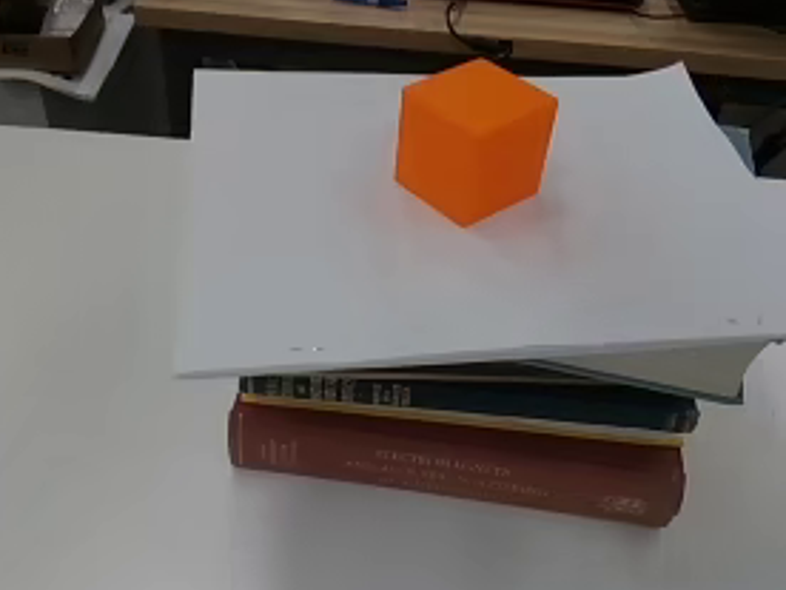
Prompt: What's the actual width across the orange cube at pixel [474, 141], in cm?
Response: 6.8 centimeters or so.

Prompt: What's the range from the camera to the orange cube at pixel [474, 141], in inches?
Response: Somewhere near 14.5 inches.

